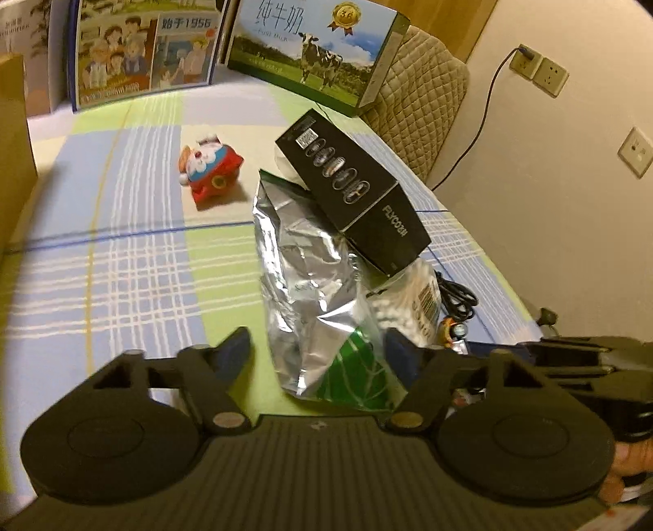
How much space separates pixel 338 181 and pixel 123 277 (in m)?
0.15

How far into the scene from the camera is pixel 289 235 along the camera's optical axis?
0.538 ft

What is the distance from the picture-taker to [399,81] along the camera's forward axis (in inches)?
24.53

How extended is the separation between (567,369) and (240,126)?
0.40 meters

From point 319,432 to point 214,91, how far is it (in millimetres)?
476

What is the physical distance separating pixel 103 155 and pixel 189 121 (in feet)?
0.40

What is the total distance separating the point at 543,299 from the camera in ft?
2.16

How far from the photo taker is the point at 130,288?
0.17 metres

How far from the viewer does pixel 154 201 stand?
8.83 inches

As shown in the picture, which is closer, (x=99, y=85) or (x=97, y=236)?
(x=97, y=236)

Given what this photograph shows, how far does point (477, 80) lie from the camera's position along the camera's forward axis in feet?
2.30

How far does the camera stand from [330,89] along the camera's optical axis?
45.1 centimetres

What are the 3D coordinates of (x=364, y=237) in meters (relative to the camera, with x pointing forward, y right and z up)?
(0.169, 0.025, 0.012)

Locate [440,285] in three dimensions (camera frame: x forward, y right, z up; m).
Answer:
(0.243, 0.103, -0.022)

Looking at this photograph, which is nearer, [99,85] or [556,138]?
[99,85]

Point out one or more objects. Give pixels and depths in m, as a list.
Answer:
- plaid cloth [122, 253]: 0.184 m
- silver foil bag [310, 282]: 0.152 m
- black FLYCO box [359, 196]: 0.165 m

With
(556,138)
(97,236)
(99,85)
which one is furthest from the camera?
(556,138)

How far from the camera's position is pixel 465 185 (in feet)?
2.73
